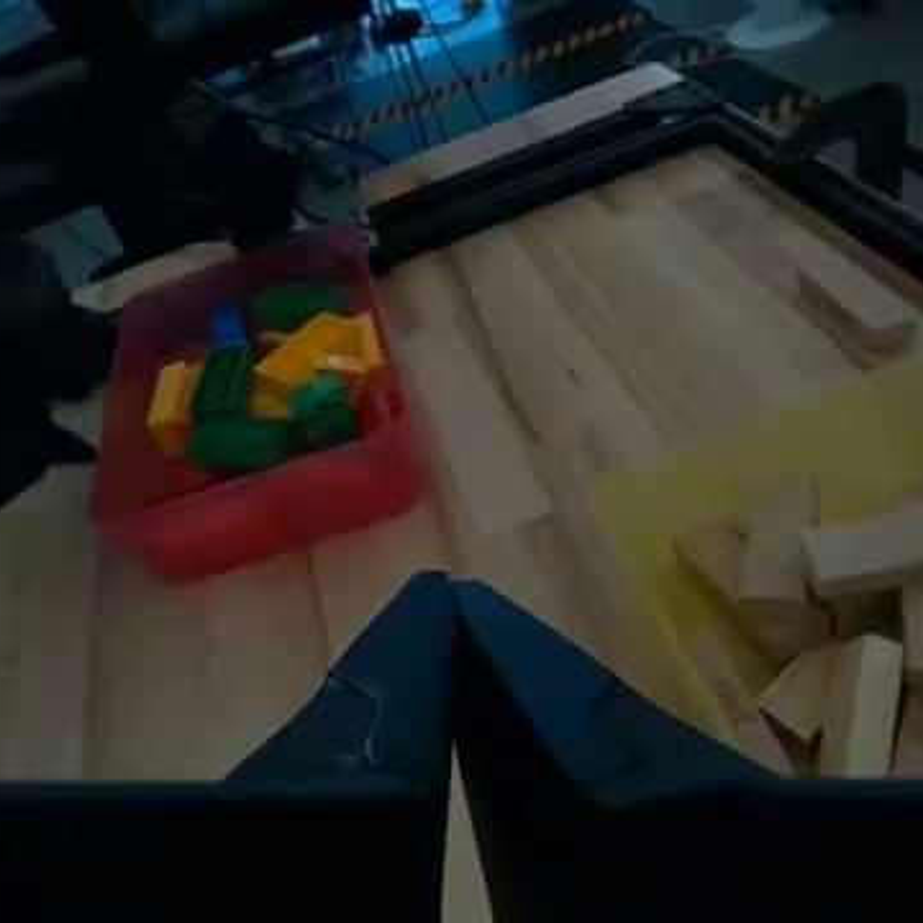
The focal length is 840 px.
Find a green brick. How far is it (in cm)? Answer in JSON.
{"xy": [285, 306], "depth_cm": 57.1}
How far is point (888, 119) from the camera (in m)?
0.57
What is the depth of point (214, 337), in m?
0.62
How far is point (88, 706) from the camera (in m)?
0.45
